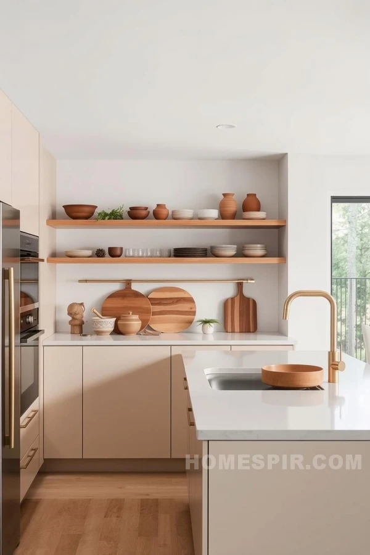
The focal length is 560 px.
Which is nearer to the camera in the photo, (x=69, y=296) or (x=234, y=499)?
(x=234, y=499)

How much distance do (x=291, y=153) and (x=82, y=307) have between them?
2122mm

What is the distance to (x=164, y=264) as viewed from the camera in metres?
4.83

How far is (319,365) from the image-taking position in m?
2.87

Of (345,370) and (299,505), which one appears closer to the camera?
(299,505)

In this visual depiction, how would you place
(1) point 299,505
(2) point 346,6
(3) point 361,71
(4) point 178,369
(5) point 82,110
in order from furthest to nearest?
(4) point 178,369 > (5) point 82,110 > (3) point 361,71 > (2) point 346,6 > (1) point 299,505

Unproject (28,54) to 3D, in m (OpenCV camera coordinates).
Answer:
(-0.70, -1.00, 2.51)

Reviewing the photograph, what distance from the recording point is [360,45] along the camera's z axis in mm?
2408

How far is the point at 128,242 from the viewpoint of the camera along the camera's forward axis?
15.8 feet

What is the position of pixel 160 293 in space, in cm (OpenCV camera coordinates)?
(-21, 14, 482)

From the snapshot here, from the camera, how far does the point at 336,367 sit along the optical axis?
2432 mm

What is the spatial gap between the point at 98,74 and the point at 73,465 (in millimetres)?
2871

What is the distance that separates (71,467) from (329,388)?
2.59m

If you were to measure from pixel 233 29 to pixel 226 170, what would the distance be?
8.55ft

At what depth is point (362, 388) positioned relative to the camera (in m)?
2.36

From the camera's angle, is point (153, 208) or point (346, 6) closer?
point (346, 6)

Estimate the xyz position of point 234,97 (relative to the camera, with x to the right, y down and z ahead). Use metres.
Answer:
(0.27, -1.00, 3.12)

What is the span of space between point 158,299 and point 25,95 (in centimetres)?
220

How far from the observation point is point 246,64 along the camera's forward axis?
2.62 m

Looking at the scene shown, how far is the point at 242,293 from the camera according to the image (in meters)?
4.84

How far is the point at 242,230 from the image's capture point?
4.88 m

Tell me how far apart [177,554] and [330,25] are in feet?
8.54

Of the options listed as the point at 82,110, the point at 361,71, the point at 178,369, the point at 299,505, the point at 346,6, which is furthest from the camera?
the point at 178,369
